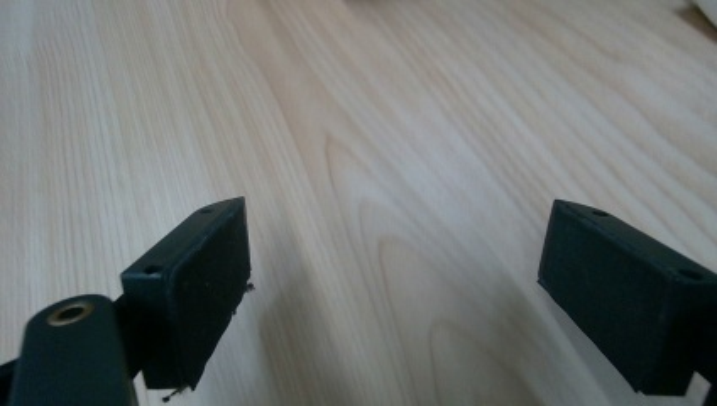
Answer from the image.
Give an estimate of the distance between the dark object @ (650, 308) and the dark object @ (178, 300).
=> It comes to 9.7 centimetres.
